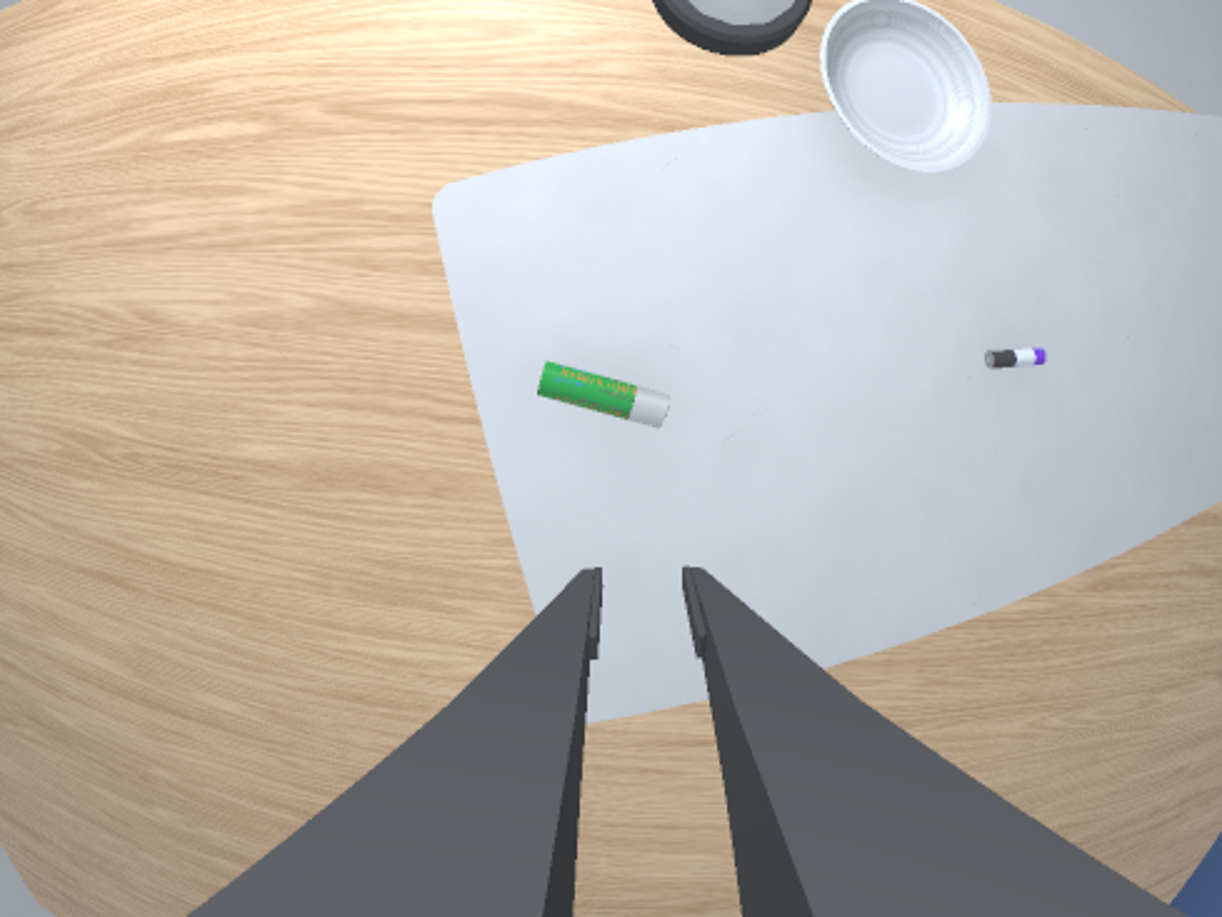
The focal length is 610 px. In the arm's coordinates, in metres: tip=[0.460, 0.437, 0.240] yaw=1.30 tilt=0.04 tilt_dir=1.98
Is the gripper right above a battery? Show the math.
Battery: at (603, 396)
Spot straight below the gripper: (618, 422)
Error right in the picture: about -0.008 m
Error up in the picture: about 0.017 m
Picture right, in the arm's axes = (cos(yaw), sin(yaw)) = (cos(1.30), sin(1.30)) = (0.267, 0.964)
Picture up, in the arm's axes = (-sin(yaw), cos(yaw)) = (-0.964, 0.267)
Move = error right * picture right + error up * picture up = -0.008 * (0.267, 0.964) + 0.017 * (-0.964, 0.267) = (-0.019, -0.003) m
Target = tip + move = (0.460, 0.437) + (-0.019, -0.003) = (0.441, 0.434) m
Length of the move = sqrt((-0.019)^2 + (-0.003)^2) = 0.019 m
Lined up (within 0.02 m)? 0.019 < 0.02, so yes
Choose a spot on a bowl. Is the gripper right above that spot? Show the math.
Bowl: at (905, 83)
Spot straight below the gripper: (618, 422)
Error right in the picture: about 0.167 m
Error up in the picture: about 0.200 m
Picture right, in the arm's axes = (cos(yaw), sin(yaw)) = (cos(1.30), sin(1.30)) = (0.267, 0.964)
Picture up, in the arm's axes = (-sin(yaw), cos(yaw)) = (-0.964, 0.267)
Move = error right * picture right + error up * picture up = 0.167 * (0.267, 0.964) + 0.200 * (-0.964, 0.267) = (-0.148, 0.214) m
Target = tip + move = (0.460, 0.437) + (-0.148, 0.214) = (0.312, 0.651) m
Length of the move = sqrt((-0.148)^2 + 0.214^2) = 0.260 m
Lined up (within 0.02 m)? 0.260 >= 0.02, so no
